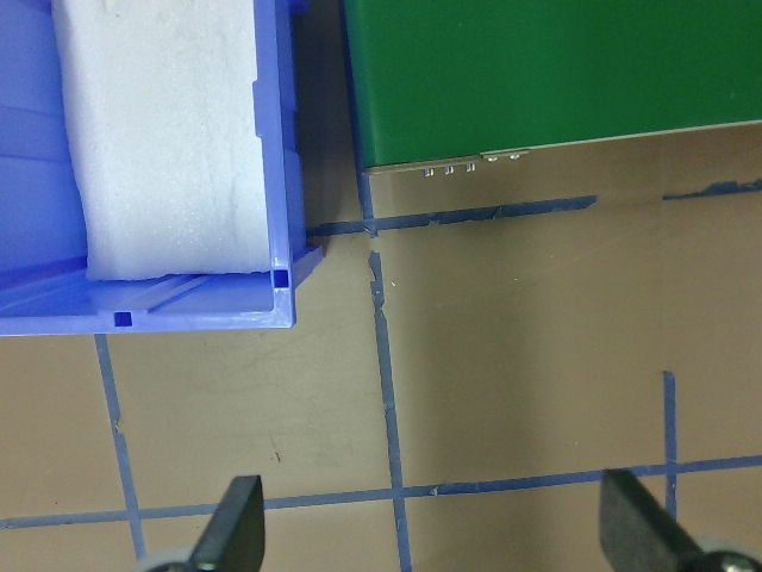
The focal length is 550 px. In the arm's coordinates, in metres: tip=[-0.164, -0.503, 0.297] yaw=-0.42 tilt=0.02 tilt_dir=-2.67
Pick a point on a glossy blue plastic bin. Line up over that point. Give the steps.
Glossy blue plastic bin: at (45, 292)
Where the gripper would land: (405, 311)
Error right in the image: about -0.244 m
Error up in the image: about 0.033 m
Image right, in the arm's axes = (cos(yaw), sin(yaw)) = (cos(-0.42), sin(-0.42)) = (0.913, -0.408)
Image up, in the arm's axes = (-sin(yaw), cos(yaw)) = (0.408, 0.913)
Move = error right * image right + error up * image up = -0.244 * (0.913, -0.408) + 0.033 * (0.408, 0.913) = (-0.209, 0.130) m
New position = tip + move = (-0.164, -0.503) + (-0.209, 0.130) = (-0.373, -0.373) m
Length of the move = sqrt((-0.209)^2 + 0.130^2) = 0.246 m
Lined up to begin with (within 0.02 m)? 0.246 >= 0.02, so no
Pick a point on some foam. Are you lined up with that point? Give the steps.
Foam: at (160, 72)
Where the gripper would land: (405, 311)
Error right in the image: about -0.172 m
Error up in the image: about 0.185 m
Image right, in the arm's axes = (cos(yaw), sin(yaw)) = (cos(-0.42), sin(-0.42)) = (0.913, -0.408)
Image up, in the arm's axes = (-sin(yaw), cos(yaw)) = (0.408, 0.913)
Move = error right * image right + error up * image up = -0.172 * (0.913, -0.408) + 0.185 * (0.408, 0.913) = (-0.082, 0.239) m
New position = tip + move = (-0.164, -0.503) + (-0.082, 0.239) = (-0.246, -0.264) m
Length of the move = sqrt((-0.082)^2 + 0.239^2) = 0.253 m
Lined up (within 0.02 m)? 0.253 >= 0.02, so no
